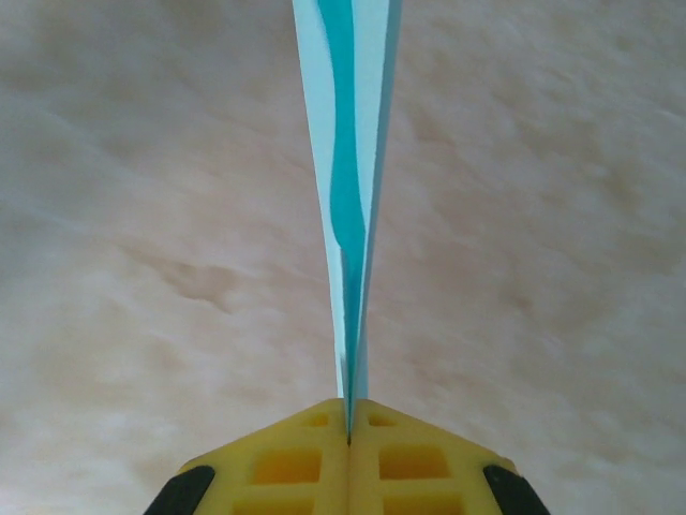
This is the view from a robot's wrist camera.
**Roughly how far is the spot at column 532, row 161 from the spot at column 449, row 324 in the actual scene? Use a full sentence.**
As the crow flies, the spot at column 532, row 161 to the spot at column 449, row 324 is 0.148 metres.

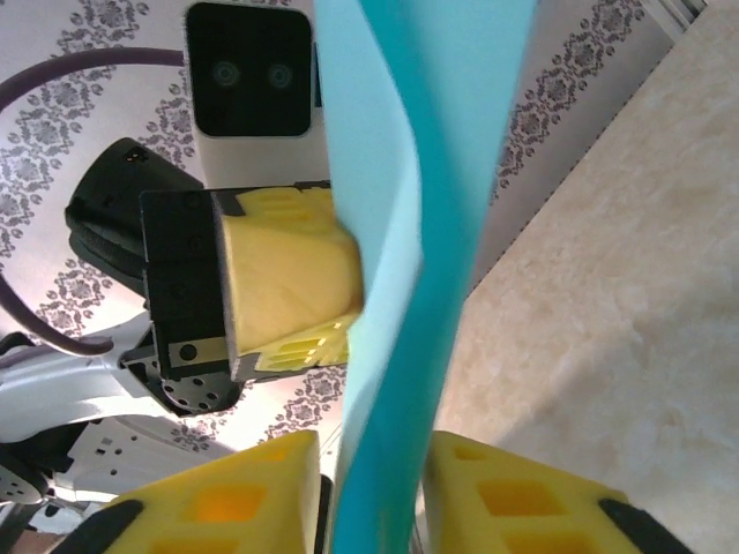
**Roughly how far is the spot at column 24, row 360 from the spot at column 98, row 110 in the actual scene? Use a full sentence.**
As the crow flies, the spot at column 24, row 360 to the spot at column 98, row 110 is 0.408 metres.

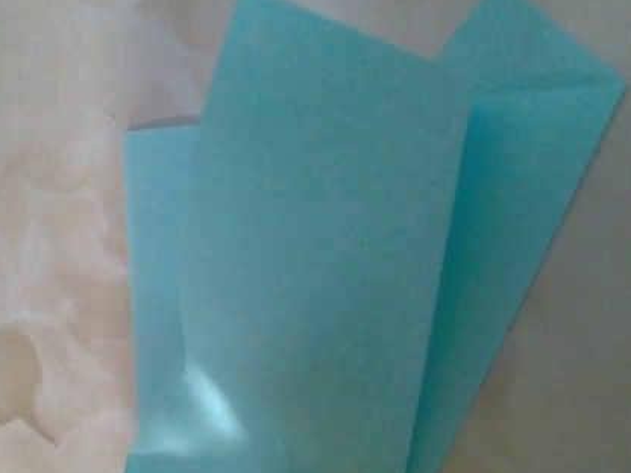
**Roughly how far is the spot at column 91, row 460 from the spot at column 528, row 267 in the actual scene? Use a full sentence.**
As the crow flies, the spot at column 91, row 460 to the spot at column 528, row 267 is 0.102 metres.

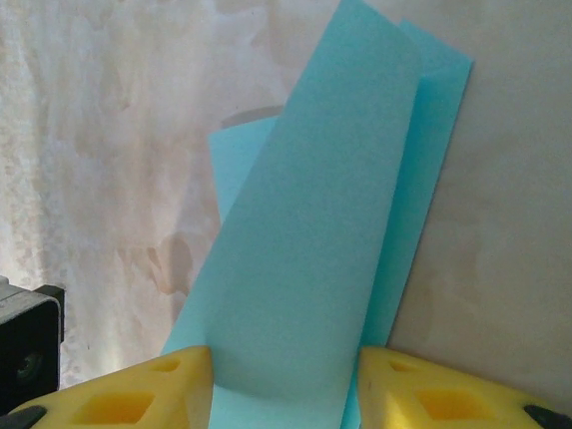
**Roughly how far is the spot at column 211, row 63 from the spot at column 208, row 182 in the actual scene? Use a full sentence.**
As the crow flies, the spot at column 211, row 63 to the spot at column 208, row 182 is 0.039 metres.

